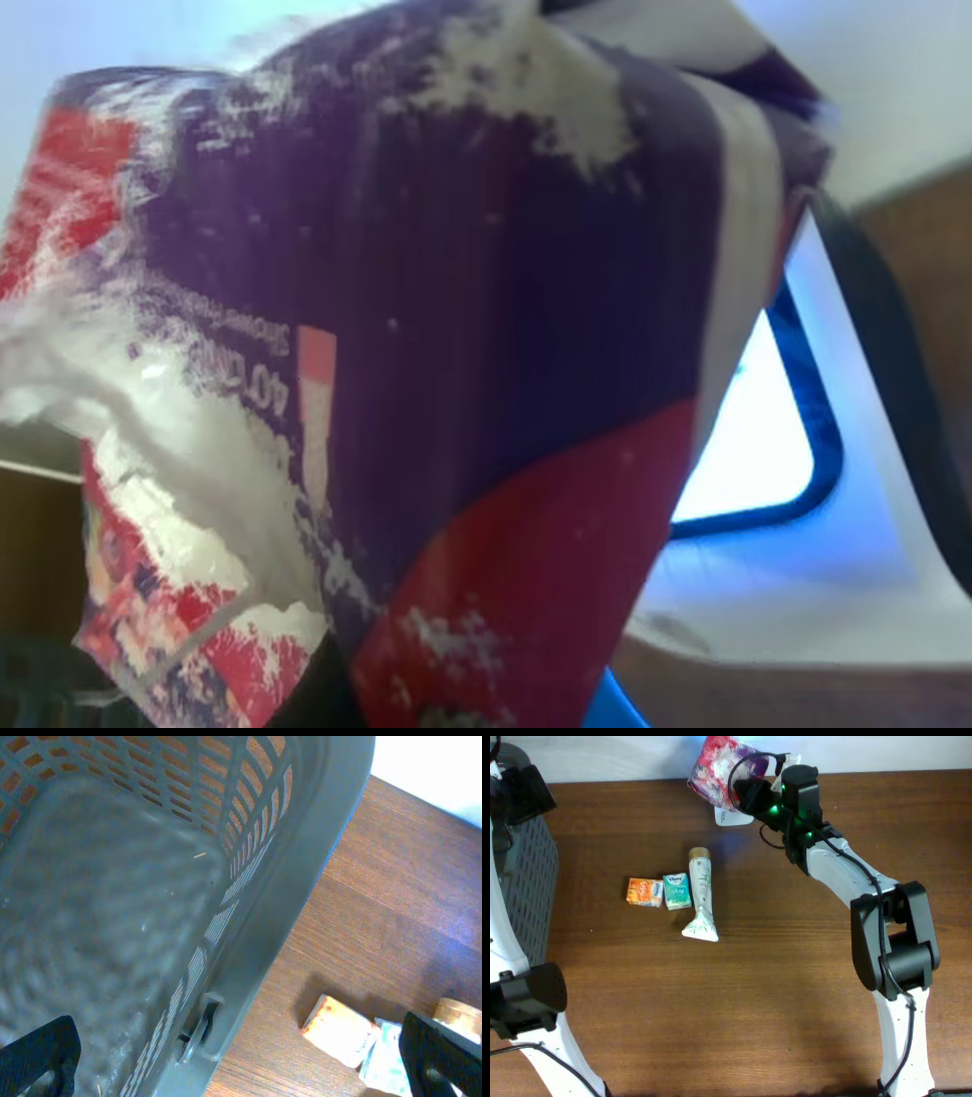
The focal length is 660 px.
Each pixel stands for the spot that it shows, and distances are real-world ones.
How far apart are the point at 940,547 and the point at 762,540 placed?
1.27 inches

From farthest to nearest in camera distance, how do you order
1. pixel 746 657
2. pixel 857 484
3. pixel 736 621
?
pixel 746 657, pixel 736 621, pixel 857 484

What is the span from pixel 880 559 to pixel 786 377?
4.0 centimetres

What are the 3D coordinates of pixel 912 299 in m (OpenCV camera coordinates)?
(0.129, -0.019, 0.205)

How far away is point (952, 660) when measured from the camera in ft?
0.549

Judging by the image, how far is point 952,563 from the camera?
5.52 inches

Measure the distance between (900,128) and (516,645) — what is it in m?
0.212

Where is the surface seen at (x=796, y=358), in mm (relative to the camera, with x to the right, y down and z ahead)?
(67, -1, 147)

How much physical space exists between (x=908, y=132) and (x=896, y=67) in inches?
1.08

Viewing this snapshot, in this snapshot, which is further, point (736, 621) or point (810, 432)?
point (736, 621)

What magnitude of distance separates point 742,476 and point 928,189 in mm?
130

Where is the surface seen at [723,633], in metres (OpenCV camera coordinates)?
(0.062, 0.070, 0.174)

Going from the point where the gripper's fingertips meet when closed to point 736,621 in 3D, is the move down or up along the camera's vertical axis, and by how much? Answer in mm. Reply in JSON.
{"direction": "down", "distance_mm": 28}

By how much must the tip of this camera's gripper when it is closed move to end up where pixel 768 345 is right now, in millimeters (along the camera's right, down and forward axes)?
(70, -39, 58)

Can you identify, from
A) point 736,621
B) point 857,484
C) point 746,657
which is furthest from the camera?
point 746,657

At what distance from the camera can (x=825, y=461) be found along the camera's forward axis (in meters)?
0.140

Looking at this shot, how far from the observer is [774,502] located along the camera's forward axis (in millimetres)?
146

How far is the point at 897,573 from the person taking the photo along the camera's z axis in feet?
0.445

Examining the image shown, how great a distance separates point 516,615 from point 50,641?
474mm

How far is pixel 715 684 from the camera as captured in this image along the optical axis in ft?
0.687

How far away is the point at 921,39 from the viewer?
0.178 metres

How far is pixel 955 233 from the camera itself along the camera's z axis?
0.666ft

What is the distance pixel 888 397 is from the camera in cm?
14.5

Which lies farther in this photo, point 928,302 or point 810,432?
point 928,302

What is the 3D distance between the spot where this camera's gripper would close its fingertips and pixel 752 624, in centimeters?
10.2
